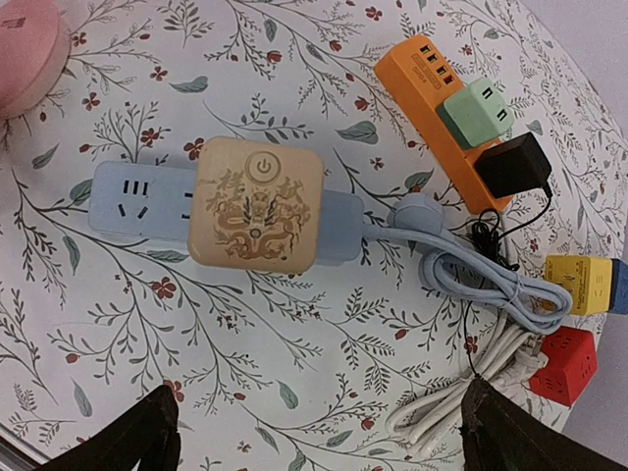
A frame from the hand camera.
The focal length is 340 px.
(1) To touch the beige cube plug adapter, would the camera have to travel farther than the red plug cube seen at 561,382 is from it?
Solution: no
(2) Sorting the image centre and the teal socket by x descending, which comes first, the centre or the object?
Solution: the object
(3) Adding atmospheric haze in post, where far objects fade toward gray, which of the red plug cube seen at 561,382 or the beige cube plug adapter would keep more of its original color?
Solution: the beige cube plug adapter
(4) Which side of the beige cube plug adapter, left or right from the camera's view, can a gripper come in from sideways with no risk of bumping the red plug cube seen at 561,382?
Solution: left
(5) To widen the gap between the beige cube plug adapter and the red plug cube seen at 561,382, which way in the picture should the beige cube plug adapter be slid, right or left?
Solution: left
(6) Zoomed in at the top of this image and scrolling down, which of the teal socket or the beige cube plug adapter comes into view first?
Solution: the teal socket
